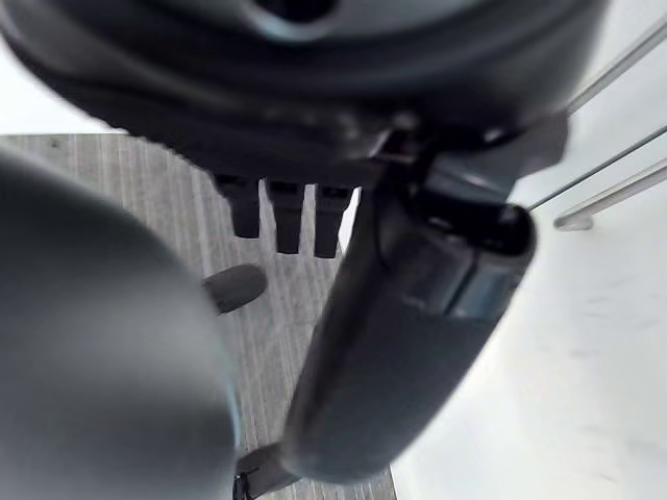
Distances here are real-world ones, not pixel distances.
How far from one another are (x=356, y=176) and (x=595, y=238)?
0.693 feet

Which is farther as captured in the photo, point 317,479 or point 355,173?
point 317,479

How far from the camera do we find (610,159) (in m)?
0.183

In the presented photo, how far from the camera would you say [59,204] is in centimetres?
9.1

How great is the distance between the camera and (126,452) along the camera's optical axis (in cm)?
7.6

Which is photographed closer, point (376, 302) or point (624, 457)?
point (376, 302)

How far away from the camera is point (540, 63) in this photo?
0.048 metres

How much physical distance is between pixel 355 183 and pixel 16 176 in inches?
4.54

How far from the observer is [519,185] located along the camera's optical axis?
24.2 centimetres

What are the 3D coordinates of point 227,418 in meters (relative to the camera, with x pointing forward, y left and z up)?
(0.111, 0.042, -0.055)

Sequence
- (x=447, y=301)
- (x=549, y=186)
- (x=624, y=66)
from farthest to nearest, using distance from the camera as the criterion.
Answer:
1. (x=549, y=186)
2. (x=624, y=66)
3. (x=447, y=301)

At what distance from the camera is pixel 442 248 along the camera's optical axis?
2.19 inches

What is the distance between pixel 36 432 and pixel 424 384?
0.354ft

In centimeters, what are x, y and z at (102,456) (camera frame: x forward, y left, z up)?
(7.2, 5.6, -4.5)

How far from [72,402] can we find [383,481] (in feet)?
2.308

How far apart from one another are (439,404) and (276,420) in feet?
2.016

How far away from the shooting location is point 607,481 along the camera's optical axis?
22.8 cm

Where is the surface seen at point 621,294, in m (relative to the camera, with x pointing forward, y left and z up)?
(0.197, -0.169, -0.021)

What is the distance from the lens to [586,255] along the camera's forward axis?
213 millimetres

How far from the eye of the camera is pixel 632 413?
204 millimetres

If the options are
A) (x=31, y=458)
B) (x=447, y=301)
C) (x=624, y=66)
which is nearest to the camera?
(x=447, y=301)

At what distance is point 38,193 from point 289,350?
1.984 feet
